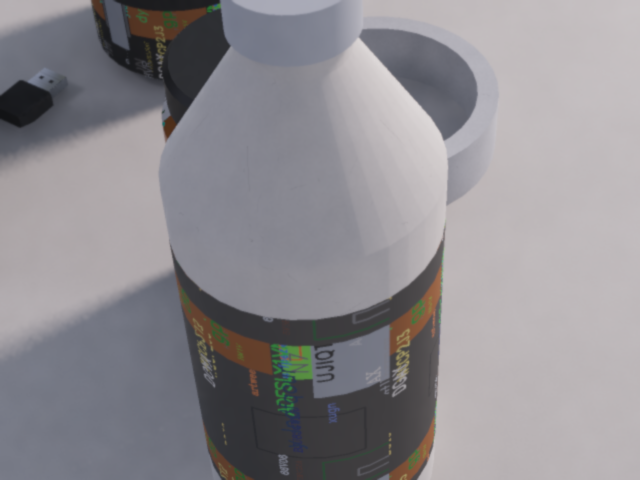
Tell me the distance from the viewpoint to the plug at <31, 97>. Measure in centimeters. Leave out the unit. 49.7
From this vantage point, how far off is the spot at pixel <448, 365>, in centimeters? Leave out the unit. 40.6
I'd like the distance from the camera to the spot at pixel <434, 0>. Measure in centimeters. Leave out the unit. 54.5
How far is it from the plug at <31, 97> over to the spot at pixel <181, 40>, in centimeters? Leave out the unit. 15.5
How far does the camera sit from the spot at pixel <295, 240>, in centimeters? Leave out the unit. 27.1
For this image, determine the depth of the spot at pixel <234, 61>. Measure in centimeters. Leave out the unit. 26.9
Between the spot at pixel <448, 365> and the spot at pixel <234, 61>, what's the distance, in centimeters? Leave out the unit. 17.0
Which one is closer up, the spot at pixel <593, 82> or the spot at pixel <637, 338>? spot at pixel <637, 338>
